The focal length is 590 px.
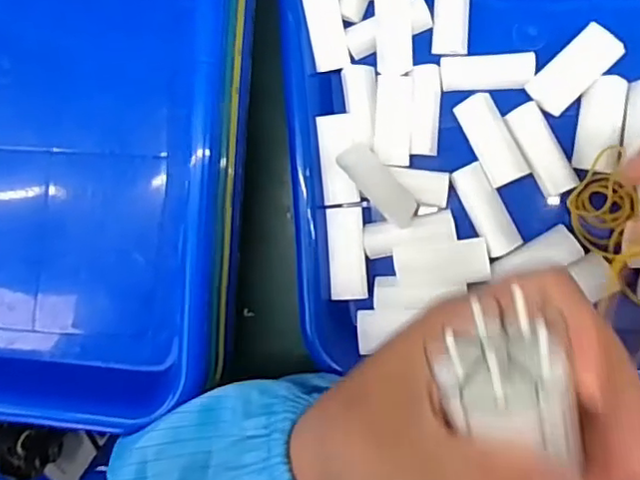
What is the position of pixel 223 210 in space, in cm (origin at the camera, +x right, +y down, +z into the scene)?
(-4.5, -1.6, 27.7)

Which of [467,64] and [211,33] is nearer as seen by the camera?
[211,33]

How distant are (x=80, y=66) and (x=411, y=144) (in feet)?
0.594

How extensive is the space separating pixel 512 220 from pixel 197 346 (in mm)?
160

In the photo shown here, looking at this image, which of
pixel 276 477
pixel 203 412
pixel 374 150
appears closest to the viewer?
pixel 276 477

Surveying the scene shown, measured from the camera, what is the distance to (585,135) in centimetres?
27.5

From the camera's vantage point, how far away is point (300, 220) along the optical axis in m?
0.291

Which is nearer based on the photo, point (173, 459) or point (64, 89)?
point (173, 459)

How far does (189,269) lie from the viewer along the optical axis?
0.266 m

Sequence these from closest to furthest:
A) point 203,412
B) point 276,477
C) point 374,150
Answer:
point 276,477 → point 203,412 → point 374,150

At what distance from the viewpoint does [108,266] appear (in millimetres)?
298

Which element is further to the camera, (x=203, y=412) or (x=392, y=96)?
(x=392, y=96)

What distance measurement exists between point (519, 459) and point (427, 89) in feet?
0.594

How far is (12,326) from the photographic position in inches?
12.21

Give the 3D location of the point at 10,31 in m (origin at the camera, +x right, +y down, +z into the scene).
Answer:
(-0.165, -0.112, 0.303)

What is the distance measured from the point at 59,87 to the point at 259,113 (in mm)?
107

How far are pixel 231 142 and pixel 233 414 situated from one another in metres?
0.118

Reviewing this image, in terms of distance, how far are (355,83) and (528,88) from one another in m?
0.086

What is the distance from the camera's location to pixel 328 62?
29.2 cm

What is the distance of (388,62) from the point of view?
0.933ft

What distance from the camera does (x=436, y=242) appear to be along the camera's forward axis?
0.958 ft

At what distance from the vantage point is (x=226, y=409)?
0.840ft

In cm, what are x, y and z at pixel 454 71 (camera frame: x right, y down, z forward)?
(6.9, -8.7, 28.6)
